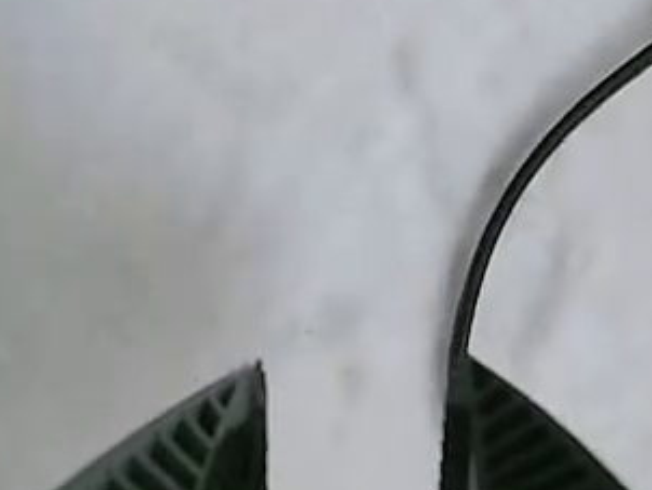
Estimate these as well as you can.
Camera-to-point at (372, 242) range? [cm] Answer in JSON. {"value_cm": 19.6}
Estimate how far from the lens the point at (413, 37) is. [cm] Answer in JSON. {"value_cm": 20.5}
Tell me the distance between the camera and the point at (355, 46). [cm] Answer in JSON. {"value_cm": 20.5}
